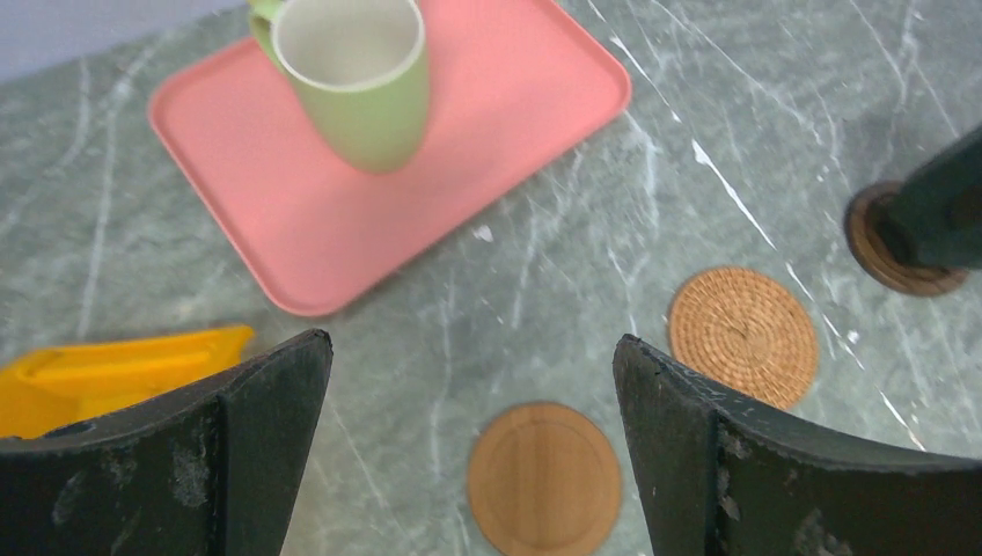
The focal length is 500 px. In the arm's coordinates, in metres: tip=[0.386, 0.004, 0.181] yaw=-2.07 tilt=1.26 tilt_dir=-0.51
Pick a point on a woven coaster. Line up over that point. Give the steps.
Woven coaster: at (741, 333)
Where the gripper would land: (472, 409)
Gap right in the picture ~ 0.176 m
Gap up in the picture ~ 0.049 m
Picture right, in the arm's axes = (cos(yaw), sin(yaw)) = (cos(-2.07), sin(-2.07)) = (-0.479, -0.878)
Picture up, in the arm's axes = (-sin(yaw), cos(yaw)) = (0.878, -0.479)
Move = gap right * picture right + gap up * picture up = 0.176 * (-0.479, -0.878) + 0.049 * (0.878, -0.479) = (-0.041, -0.178) m
Target = tip + move = (0.386, 0.004) + (-0.041, -0.178) = (0.345, -0.174) m
Length of the move = sqrt((-0.041)**2 + (-0.178)**2) = 0.183 m
Lined up before the move (within 0.02 m)? 0.183 >= 0.02, so no
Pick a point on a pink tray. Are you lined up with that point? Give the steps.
Pink tray: at (325, 225)
Where the gripper would land: (472, 409)
Gap right in the picture ~ -0.103 m
Gap up in the picture ~ 0.119 m
Picture right, in the arm's axes = (cos(yaw), sin(yaw)) = (cos(-2.07), sin(-2.07)) = (-0.479, -0.878)
Picture up, in the arm's axes = (-sin(yaw), cos(yaw)) = (0.878, -0.479)
Move = gap right * picture right + gap up * picture up = -0.103 * (-0.479, -0.878) + 0.119 * (0.878, -0.479) = (0.154, 0.033) m
Target = tip + move = (0.386, 0.004) + (0.154, 0.033) = (0.540, 0.037) m
Length of the move = sqrt(0.154**2 + 0.033**2) = 0.157 m
Lined up (within 0.02 m)? 0.157 >= 0.02, so no
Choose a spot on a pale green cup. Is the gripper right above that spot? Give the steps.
Pale green cup: at (345, 45)
Where the gripper would land: (472, 409)
Gap right in the picture ~ -0.082 m
Gap up in the picture ~ 0.204 m
Picture right, in the arm's axes = (cos(yaw), sin(yaw)) = (cos(-2.07), sin(-2.07)) = (-0.479, -0.878)
Picture up, in the arm's axes = (-sin(yaw), cos(yaw)) = (0.878, -0.479)
Move = gap right * picture right + gap up * picture up = -0.082 * (-0.479, -0.878) + 0.204 * (0.878, -0.479) = (0.218, -0.026) m
Target = tip + move = (0.386, 0.004) + (0.218, -0.026) = (0.604, -0.022) m
Length of the move = sqrt(0.218**2 + (-0.026)**2) = 0.220 m
Lined up (within 0.02 m)? 0.220 >= 0.02, so no
